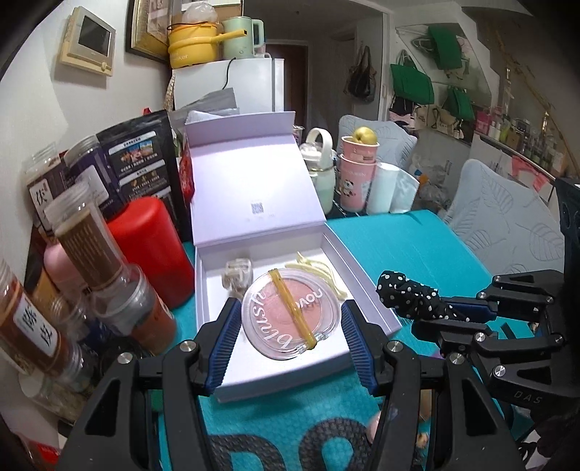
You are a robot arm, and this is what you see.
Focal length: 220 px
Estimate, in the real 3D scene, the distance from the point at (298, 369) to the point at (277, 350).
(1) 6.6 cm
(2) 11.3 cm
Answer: (2) 11.3 cm
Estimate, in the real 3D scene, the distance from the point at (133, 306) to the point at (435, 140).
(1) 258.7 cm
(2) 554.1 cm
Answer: (1) 258.7 cm
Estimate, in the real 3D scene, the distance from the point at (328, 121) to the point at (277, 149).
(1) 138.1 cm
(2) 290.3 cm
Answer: (2) 290.3 cm
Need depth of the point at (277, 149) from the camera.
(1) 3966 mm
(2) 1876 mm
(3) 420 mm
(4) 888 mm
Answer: (3) 420 mm
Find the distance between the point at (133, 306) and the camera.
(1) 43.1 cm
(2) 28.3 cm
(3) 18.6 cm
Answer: (3) 18.6 cm
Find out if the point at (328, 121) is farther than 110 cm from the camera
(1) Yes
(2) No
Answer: (1) Yes
